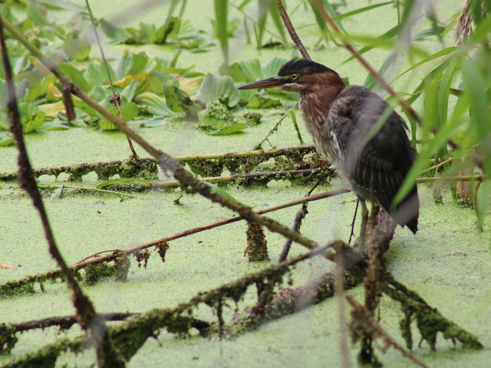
Teleop here, how wide is the green heron at (353, 135) so I can set the jaws? (in metres) Return JSON. -> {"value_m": 0.10}
Any idea how far the thin twig at (290, 27) is from the green heron at (353, 135)? (in metres) Return JSON. -> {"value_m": 0.17}
At what distance from the camera does the green heron at (353, 135) appear? (in metres) Return JSON. -> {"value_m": 1.22}
What's the distance to the thin twig at (290, 27) from the camera position? (in metres) Return JSON. -> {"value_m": 1.28}
